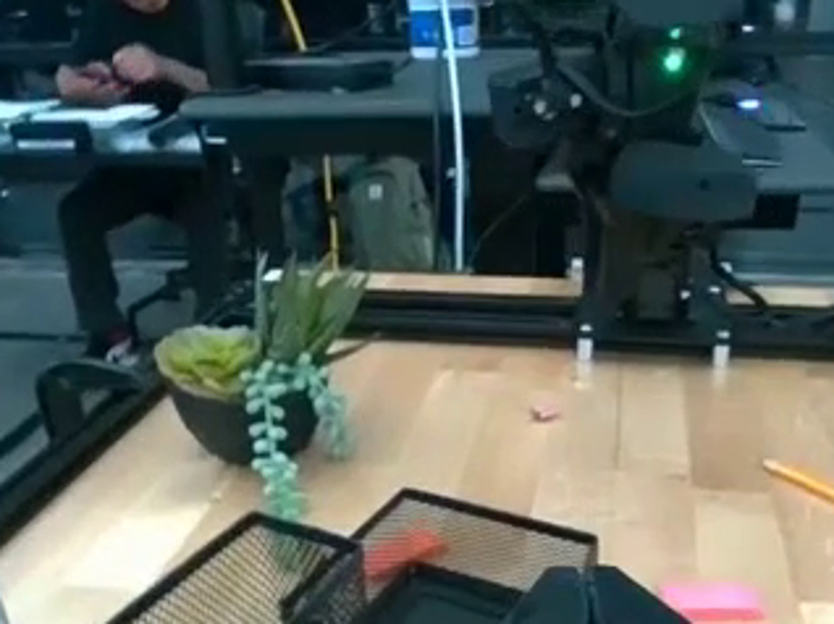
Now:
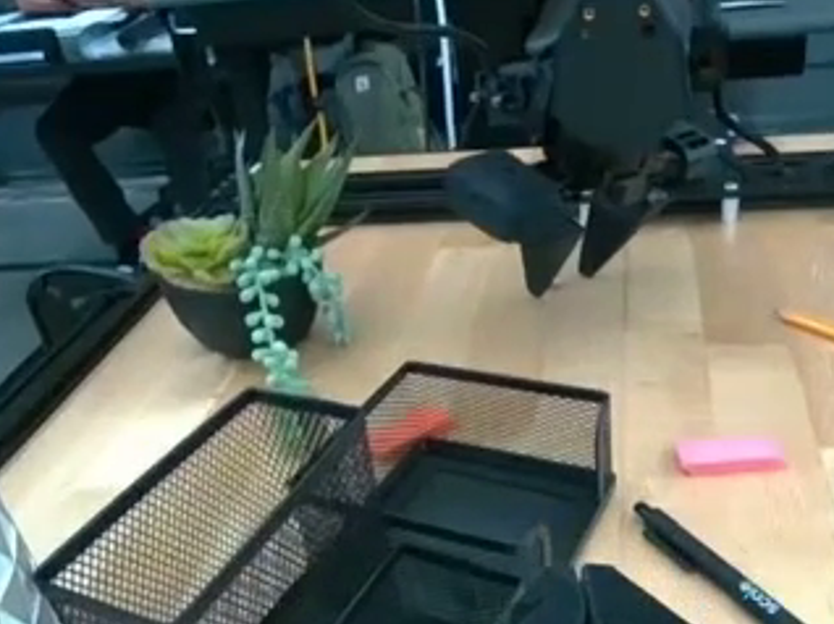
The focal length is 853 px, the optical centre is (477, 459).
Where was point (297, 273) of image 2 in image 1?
[304, 389]
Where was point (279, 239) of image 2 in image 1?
[289, 355]
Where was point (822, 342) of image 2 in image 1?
[804, 494]
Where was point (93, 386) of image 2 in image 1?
[91, 480]
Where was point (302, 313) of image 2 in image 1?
[305, 425]
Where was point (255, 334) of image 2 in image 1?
[257, 444]
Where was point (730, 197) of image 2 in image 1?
[721, 344]
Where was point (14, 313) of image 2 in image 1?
[10, 384]
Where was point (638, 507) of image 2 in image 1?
out of view
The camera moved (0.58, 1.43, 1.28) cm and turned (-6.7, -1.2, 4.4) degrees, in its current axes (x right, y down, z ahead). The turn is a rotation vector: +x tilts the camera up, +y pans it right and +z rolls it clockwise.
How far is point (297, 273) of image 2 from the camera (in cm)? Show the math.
Match in image 1: (304, 389)
Lens distortion: small
Without the rotation = (304, 389) rotated by (6.7, 1.2, -4.4) degrees = (311, 301)
Parallax in y = 301 − 273 = 28 px
Pixels from centre = 301 − 459 = -158 px
Depth = (focal length × move down − pixels from centre × move ahead) ÷ parallax = (853 × 1.43 − (-158) × 1.28) ÷ 28 = (1219.79 − (-202.24)) ÷ 28 = 1422.03 ÷ 28 = 50.8 cm
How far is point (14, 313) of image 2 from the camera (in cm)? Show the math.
Match in image 1: (10, 384)
Lens distortion: small
Without the rotation = (10, 384) rotated by (6.7, 1.2, -4.4) degrees = (18, 319)
Parallax in y = 319 − 313 = 6 px, too small to triangulate
Estimated depth ≈ 250.7 cm
